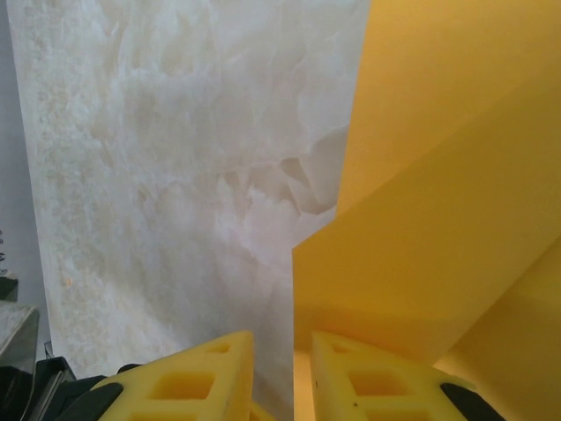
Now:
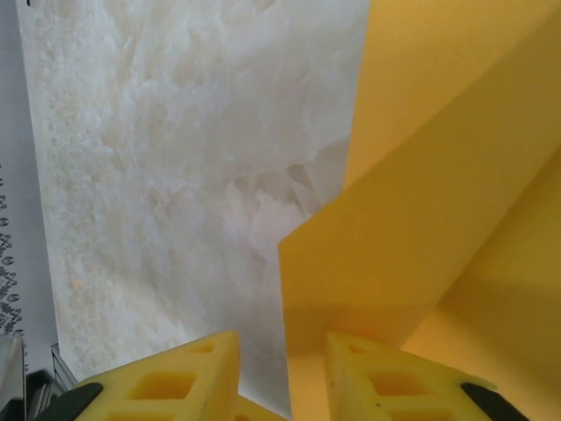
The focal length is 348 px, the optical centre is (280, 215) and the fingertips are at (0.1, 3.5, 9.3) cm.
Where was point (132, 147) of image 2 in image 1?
[121, 140]
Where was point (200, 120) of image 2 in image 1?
[190, 111]
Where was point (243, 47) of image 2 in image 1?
[234, 30]
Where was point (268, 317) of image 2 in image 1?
[260, 320]
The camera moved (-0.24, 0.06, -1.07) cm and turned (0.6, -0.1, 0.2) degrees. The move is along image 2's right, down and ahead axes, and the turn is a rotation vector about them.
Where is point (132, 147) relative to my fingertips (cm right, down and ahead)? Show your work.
In image 1: (121, 140)
Lens distortion: small
Without the rotation = (121, 140) rotated by (-0.6, 0.1, -0.2) degrees = (122, 144)
Shift in x = 122 - 132 = -10 px
Pixels from centre = 122 - 280 = -158 px
Depth = (focal length · move right - pixels from centre · move ahead) / shift = (348 · (-0.24) - (-158) · (-1.07)) / (-10) = (-83.52 - 169.06) / (-10) = -252.58 / (-10) = 25.3 cm
Right of the camera = (x - centre x) · depth / focal length = (132 - 280) · 25.3 / 348 = -10.8 cm
Down from the camera = (y - centre y) · depth / focal length = (147 - 215) · 25.3 / 348 = -4.9 cm
From the fingertips = (right, down, depth) - fingertips = (-10.8, -4.9, 25.3) - (0.1, 3.5, 9.3) = (-10.9, -8.4, 16.0) cm
Would the fingertips close on that exact spot? no
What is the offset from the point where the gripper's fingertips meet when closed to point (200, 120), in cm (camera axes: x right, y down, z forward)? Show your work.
In image 1: (190, 111)
Lens distortion: small
Without the rotation = (190, 111) rotated by (-0.6, 0.1, -0.2) degrees = (191, 115)
Shift in x = 191 - 200 = -9 px, too small to triangulate
Depth ≈ 17.9 cm
Right of the camera = (x - centre x) · depth / focal length = (200 - 280) · 17.9 / 348 = -4.1 cm
Down from the camera = (y - centre y) · depth / focal length = (120 - 215) · 17.9 / 348 = -4.9 cm
From the fingertips = (right, down, depth) - fingertips = (-4.1, -4.9, 17.9) - (0.1, 3.5, 9.3) = (-4.2, -8.4, 8.6) cm
Would the fingertips close on that exact spot? no
